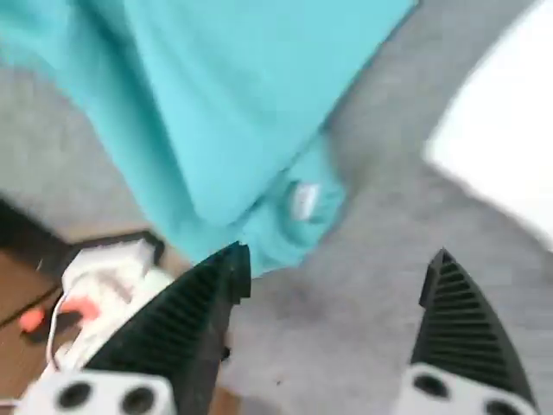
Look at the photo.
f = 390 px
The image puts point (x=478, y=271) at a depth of 213 mm.
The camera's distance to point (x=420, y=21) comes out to 149 mm.
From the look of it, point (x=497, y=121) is 145 mm from the camera.
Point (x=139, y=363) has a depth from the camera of 82 mm.
